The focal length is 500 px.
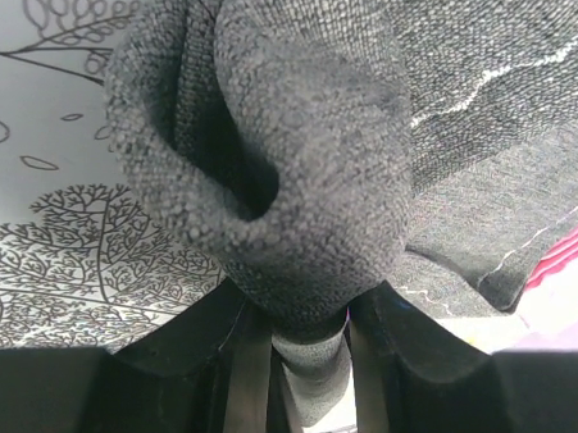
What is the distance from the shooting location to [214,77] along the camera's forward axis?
8.3cm

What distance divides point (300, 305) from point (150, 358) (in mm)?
39

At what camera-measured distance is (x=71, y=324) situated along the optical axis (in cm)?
14.2

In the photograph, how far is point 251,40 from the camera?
0.249 feet

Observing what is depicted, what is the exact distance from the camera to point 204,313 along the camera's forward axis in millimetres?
95

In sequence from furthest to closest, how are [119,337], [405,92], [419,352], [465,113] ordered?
1. [119,337]
2. [465,113]
3. [405,92]
4. [419,352]

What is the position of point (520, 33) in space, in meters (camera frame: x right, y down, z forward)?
(0.047, -0.037, 0.098)

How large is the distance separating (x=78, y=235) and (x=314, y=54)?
65 millimetres

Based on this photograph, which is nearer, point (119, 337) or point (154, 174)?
point (154, 174)

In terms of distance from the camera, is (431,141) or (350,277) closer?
(350,277)

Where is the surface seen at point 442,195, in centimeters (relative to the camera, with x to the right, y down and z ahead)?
(5.2, -0.7, 16.8)

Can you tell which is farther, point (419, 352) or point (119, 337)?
point (119, 337)

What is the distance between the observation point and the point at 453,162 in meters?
0.14

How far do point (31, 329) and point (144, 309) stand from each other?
30 millimetres

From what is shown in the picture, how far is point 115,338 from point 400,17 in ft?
0.42

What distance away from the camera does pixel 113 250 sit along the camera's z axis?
0.393ft

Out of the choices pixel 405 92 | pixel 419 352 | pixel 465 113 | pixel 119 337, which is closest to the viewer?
pixel 419 352

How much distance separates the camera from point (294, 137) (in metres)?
0.08

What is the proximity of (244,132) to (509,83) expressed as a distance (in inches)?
2.75

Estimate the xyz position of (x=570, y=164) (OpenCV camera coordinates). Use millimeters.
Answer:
(113, -21, 194)

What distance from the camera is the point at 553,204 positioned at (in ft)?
0.70

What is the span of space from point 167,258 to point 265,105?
68mm

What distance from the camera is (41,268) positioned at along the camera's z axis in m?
0.11
